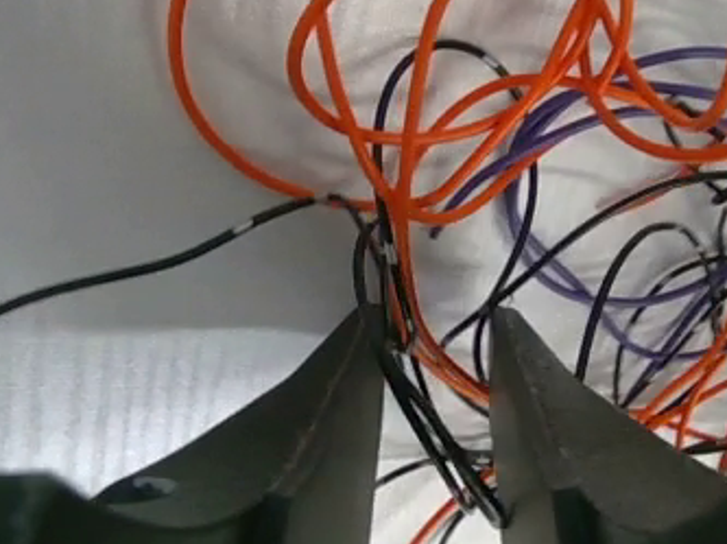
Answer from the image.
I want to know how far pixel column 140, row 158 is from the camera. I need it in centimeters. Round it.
~12 cm
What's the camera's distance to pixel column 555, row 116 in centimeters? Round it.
~14 cm
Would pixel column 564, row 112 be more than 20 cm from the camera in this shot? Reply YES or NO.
NO
